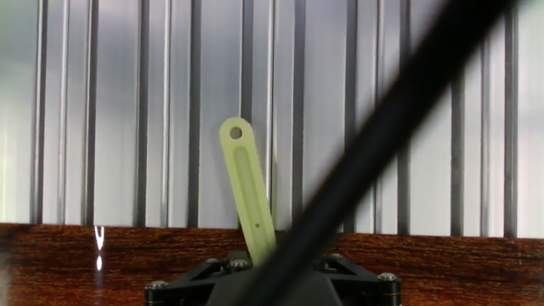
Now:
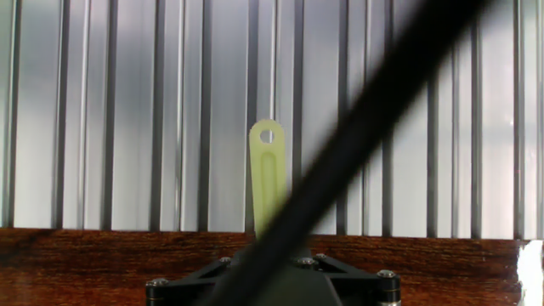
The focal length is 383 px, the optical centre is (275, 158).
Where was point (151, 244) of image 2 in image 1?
[136, 241]
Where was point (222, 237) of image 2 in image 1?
[213, 234]
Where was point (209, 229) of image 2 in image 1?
[199, 226]
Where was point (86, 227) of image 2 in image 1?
[67, 222]
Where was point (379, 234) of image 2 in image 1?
[394, 232]
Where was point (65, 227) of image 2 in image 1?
[44, 222]
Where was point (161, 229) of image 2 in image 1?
[147, 224]
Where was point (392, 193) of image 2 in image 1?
[409, 185]
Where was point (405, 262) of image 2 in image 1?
[424, 265]
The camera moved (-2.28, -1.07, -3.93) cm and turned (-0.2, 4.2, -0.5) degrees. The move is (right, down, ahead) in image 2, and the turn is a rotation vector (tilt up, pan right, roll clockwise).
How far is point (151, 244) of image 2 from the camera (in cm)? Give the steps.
In image 1: (136, 241)
Lens distortion: small
With the camera's turn undone = (136, 241) rotated by (0.2, -4.2, 0.5) degrees = (103, 241)
Parallax in x = 103 - 151 = -48 px
Pixels from centre = 103 - 275 = -172 px
Depth = (focal length * move right - pixels from centre * move ahead) / parallax = (383 * (-2.28) - (-172) * (-3.93)) / (-48) = (-873.24 - 675.96) / (-48) = -1549.2 / (-48) = 32.3 cm
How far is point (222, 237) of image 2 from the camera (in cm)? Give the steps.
In image 1: (213, 234)
Lens distortion: small
With the camera's turn undone = (213, 234) rotated by (0.2, -4.2, 0.5) degrees = (183, 233)
Parallax in x = 183 - 222 = -39 px
Pixels from centre = 183 - 275 = -92 px
Depth = (focal length * move right - pixels from centre * move ahead) / parallax = (383 * (-2.28) - (-92) * (-3.93)) / (-39) = (-873.24 - 361.56) / (-39) = -1234.8 / (-39) = 31.7 cm
